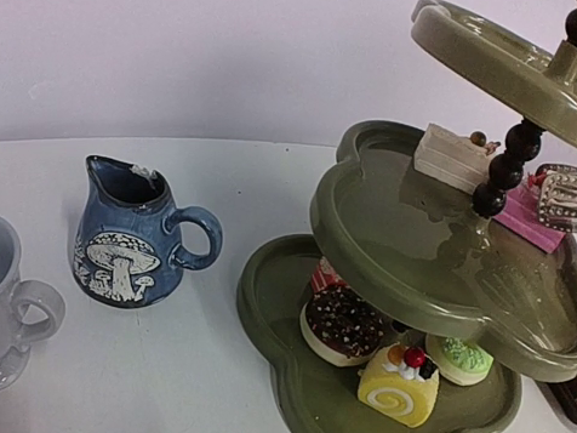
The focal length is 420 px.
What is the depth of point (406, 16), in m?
0.493
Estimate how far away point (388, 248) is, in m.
0.224
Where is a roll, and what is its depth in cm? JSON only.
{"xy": [398, 385], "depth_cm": 27.3}
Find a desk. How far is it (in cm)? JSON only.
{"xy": [171, 382], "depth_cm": 27.6}
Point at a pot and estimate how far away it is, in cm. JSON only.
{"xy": [129, 237], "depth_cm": 27.6}
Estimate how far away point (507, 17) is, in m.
0.528
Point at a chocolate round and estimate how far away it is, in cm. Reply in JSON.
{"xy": [343, 322], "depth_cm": 31.6}
